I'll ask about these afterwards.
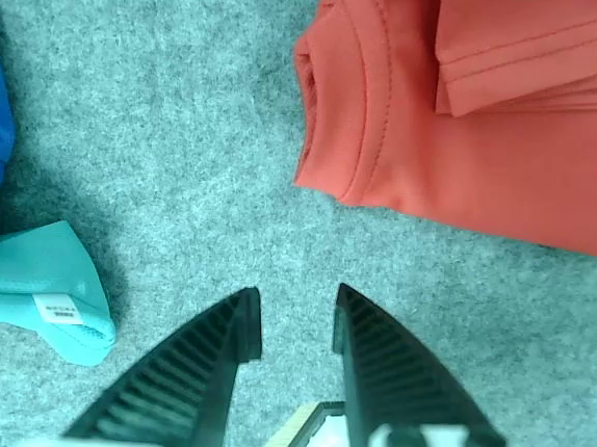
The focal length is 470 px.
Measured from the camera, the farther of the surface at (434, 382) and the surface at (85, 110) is the surface at (85, 110).
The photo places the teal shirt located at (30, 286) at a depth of 15.5 cm.
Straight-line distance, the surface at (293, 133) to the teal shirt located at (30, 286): 10.6 cm.
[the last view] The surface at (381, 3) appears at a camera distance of 13.6 cm.
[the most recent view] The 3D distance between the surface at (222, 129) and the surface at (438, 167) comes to 8.0 cm.
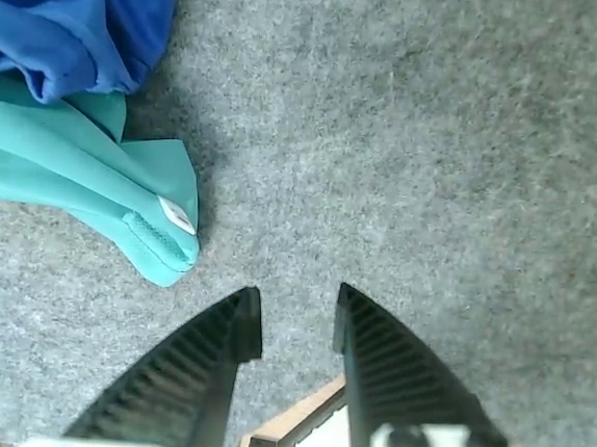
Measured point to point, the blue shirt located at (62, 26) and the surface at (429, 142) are 13.9 cm apart.
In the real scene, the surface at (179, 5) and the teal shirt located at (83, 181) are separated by 8.2 cm, point to point.
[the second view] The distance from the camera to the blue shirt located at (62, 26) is 12.1 cm.
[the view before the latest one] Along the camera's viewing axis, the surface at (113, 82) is 16.8 cm out.
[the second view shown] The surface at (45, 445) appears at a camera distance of 7.2 cm.
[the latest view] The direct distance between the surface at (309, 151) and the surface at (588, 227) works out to 12.7 cm.
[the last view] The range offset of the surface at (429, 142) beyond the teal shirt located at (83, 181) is 5.7 cm.
